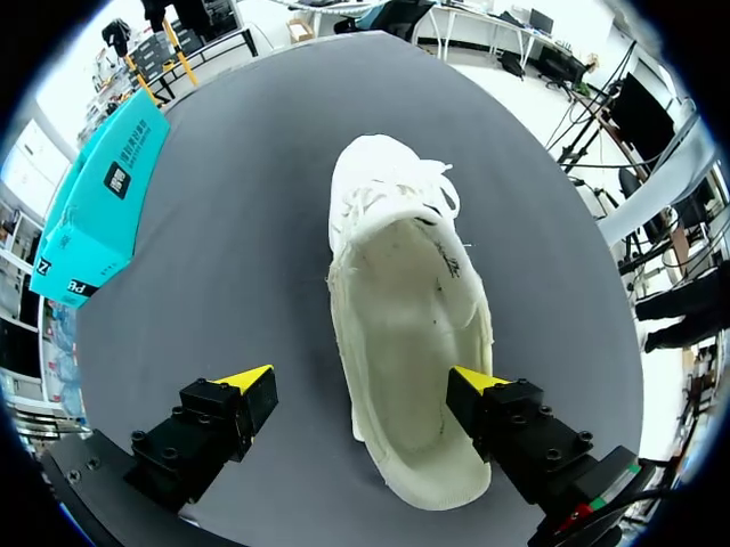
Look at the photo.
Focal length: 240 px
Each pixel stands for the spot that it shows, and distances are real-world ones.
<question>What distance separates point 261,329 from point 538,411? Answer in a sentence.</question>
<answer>It comes to 8.4 inches.</answer>
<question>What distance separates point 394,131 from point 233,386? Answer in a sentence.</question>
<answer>It comes to 12.7 inches.</answer>
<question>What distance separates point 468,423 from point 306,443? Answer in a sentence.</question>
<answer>It comes to 6.0 inches.</answer>
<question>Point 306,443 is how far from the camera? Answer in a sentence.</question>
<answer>Point 306,443 sits about 6.7 inches away.</answer>
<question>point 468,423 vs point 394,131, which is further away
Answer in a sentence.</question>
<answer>Point 394,131 lies farther out.</answer>
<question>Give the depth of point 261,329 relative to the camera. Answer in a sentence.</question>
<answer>The depth is 8.0 inches.</answer>
